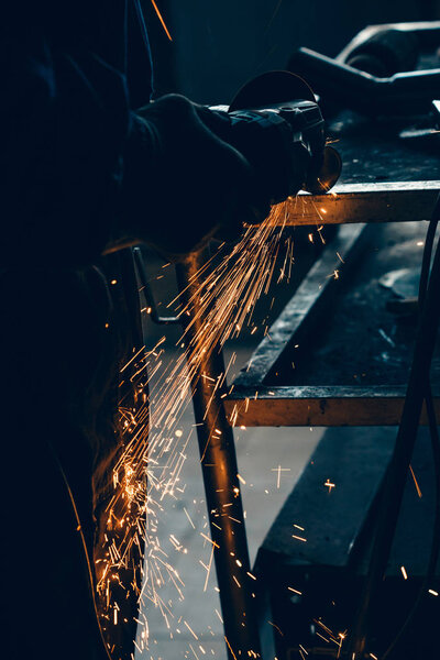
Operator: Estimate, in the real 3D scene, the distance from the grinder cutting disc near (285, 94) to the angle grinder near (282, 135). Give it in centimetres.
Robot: 16.1 cm
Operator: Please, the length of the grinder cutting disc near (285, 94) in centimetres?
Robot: 13.4 cm
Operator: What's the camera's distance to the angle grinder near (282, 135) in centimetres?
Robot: 101.6 cm
